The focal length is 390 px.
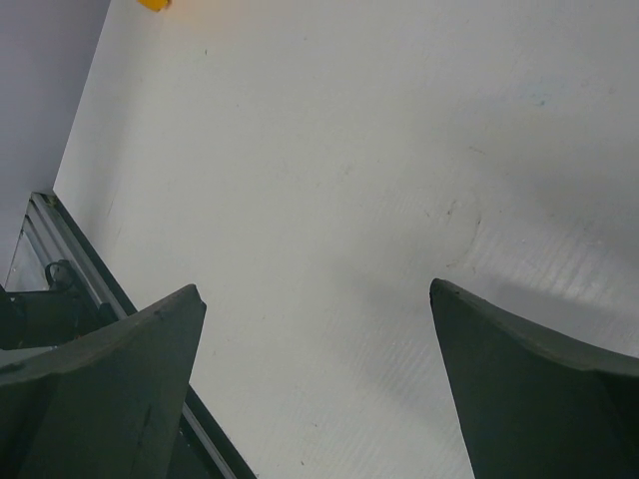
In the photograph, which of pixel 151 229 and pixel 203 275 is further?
pixel 151 229

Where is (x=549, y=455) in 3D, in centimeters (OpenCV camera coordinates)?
(4.6, 4.2, 7.5)

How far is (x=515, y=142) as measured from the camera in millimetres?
203

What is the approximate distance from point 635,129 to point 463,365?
0.14 metres

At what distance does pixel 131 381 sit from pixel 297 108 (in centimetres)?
25.2

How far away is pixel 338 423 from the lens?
9.75 inches

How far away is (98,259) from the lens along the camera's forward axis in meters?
0.49

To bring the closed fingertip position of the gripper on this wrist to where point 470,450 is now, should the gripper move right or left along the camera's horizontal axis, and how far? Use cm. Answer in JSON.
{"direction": "right", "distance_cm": 4.7}

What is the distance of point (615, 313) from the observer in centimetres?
17.0

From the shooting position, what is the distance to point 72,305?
18.29 inches

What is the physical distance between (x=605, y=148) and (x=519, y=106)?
4.7 centimetres

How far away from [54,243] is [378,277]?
1.772ft

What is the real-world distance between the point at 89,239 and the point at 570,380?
1.822 feet

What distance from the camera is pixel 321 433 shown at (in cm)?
25.5

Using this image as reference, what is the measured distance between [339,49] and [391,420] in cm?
25.3

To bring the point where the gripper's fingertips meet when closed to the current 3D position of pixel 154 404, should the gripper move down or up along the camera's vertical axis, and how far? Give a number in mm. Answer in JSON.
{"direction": "down", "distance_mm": 27}

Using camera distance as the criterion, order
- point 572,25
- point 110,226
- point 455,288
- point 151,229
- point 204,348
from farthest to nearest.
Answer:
point 110,226 → point 151,229 → point 204,348 → point 572,25 → point 455,288

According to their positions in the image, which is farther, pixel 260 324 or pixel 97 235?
pixel 97 235

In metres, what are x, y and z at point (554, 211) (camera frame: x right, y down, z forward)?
(0.116, -0.015, 0.188)

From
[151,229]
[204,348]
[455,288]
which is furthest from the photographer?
[151,229]

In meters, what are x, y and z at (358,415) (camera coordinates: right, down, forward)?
(0.026, 0.108, 0.240)

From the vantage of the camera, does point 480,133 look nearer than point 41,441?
No

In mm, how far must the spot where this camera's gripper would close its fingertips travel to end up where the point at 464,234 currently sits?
106

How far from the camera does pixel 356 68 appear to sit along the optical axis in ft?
0.89

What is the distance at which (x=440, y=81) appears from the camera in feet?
0.76

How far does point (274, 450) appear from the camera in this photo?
0.910ft

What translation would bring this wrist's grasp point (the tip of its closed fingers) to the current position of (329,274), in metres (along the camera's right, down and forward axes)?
(0.010, 0.005, 0.116)
